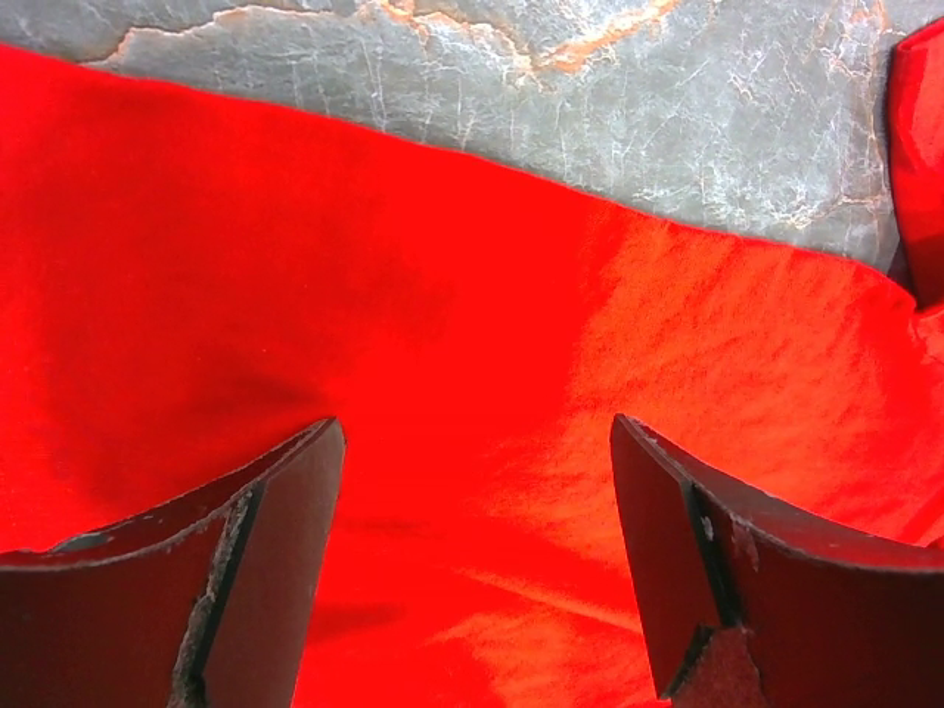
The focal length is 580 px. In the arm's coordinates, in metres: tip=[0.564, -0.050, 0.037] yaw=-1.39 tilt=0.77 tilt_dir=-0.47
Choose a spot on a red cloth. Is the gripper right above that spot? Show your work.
Red cloth: at (230, 272)
Where the gripper would land: (439, 405)
Offset right in the picture ≈ -0.051 m
Offset up in the picture ≈ 0.043 m
Picture right, in the arm's axes = (cos(yaw), sin(yaw)) = (cos(-1.39), sin(-1.39)) = (0.180, -0.984)
Picture up, in the arm's axes = (-sin(yaw), cos(yaw)) = (0.984, 0.180)
Move = offset right × picture right + offset up × picture up = -0.051 × (0.180, -0.984) + 0.043 × (0.984, 0.180) = (0.033, 0.058) m
Target = tip + move = (0.564, -0.050) + (0.033, 0.058) = (0.597, 0.008) m
Length of the move = √(0.033² + 0.058²) = 0.067 m
Lined up (within 0.02 m)? 0.067 ≥ 0.02, so no
